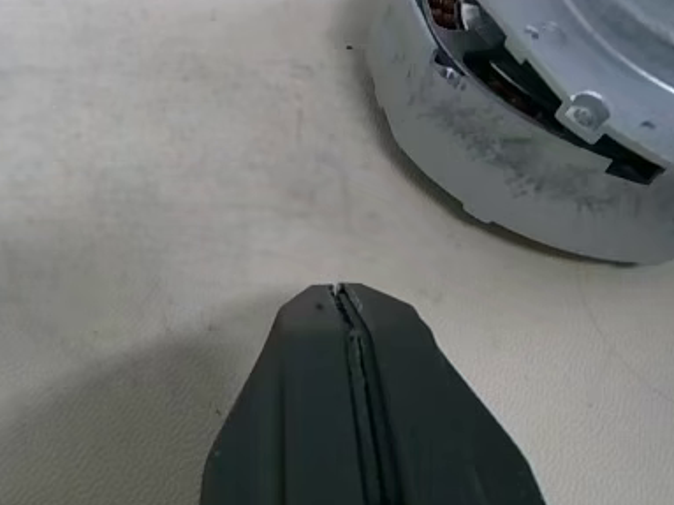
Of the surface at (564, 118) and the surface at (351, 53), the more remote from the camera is the surface at (351, 53).
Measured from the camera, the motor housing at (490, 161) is 12.6 centimetres away.
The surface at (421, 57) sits 12.9 centimetres from the camera.
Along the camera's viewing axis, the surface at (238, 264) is 12.2 centimetres out.
